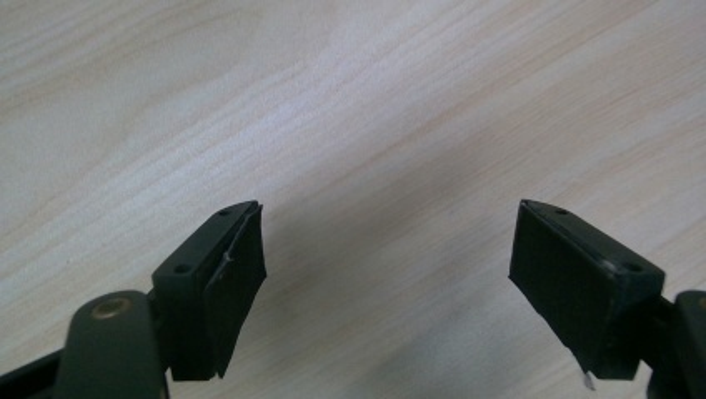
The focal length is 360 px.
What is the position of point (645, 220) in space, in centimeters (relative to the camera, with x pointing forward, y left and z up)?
(13.6, -11.2, -0.8)

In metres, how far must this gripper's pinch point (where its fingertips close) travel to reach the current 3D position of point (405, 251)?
0.02

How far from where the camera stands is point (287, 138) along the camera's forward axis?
12.0 centimetres

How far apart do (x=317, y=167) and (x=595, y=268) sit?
83 millimetres

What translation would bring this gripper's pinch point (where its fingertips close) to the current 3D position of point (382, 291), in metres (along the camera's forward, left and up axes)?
(0.013, 0.000, -0.026)

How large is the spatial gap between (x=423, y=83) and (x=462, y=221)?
0.05 meters

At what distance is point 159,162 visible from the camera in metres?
0.12

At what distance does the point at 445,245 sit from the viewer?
0.13 metres

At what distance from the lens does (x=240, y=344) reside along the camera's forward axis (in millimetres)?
121

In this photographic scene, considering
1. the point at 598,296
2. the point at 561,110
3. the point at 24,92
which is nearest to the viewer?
the point at 598,296

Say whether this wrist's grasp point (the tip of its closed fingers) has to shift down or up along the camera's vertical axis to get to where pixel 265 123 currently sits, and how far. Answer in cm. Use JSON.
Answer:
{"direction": "up", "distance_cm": 3.2}

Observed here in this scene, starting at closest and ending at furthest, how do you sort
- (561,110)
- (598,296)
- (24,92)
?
(598,296) → (24,92) → (561,110)

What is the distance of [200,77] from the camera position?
0.12m

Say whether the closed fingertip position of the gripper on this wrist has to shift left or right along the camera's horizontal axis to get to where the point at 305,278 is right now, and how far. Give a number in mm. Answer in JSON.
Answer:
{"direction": "left", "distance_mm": 26}

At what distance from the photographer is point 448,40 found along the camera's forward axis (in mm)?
125

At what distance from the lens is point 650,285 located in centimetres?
6.3

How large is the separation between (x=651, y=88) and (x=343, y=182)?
12.2 centimetres

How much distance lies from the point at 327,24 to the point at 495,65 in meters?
0.06

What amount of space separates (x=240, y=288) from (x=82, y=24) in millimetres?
100

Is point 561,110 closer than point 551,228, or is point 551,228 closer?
point 551,228

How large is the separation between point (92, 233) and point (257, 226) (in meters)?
0.06

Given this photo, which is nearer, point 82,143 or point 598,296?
point 598,296

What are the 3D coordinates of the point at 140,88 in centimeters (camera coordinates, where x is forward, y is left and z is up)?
(11.4, 6.7, 3.5)

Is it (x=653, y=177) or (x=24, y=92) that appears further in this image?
(x=653, y=177)

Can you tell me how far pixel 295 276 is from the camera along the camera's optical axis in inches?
4.82

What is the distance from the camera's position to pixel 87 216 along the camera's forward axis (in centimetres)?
11.4

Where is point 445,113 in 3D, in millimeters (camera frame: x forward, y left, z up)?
(126, -33, 30)
